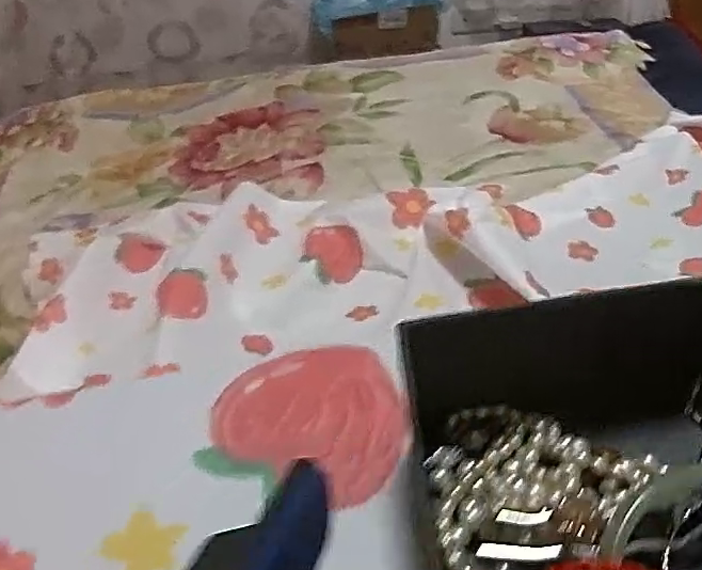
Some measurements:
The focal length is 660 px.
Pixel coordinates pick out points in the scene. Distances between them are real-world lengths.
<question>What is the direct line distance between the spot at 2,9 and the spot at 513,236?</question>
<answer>1819 mm</answer>
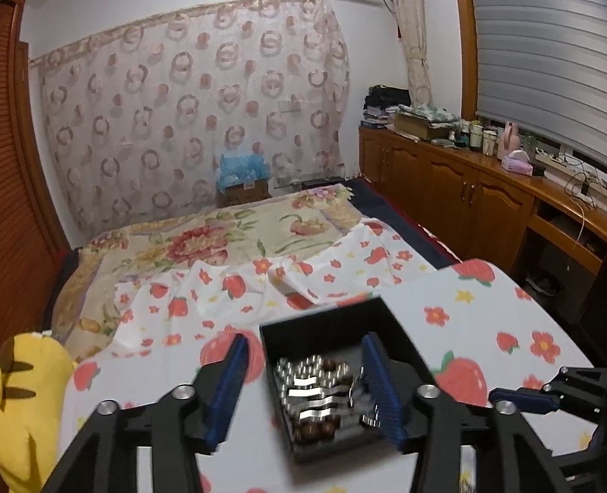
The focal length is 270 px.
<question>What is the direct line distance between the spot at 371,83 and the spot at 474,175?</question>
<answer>1254 mm</answer>
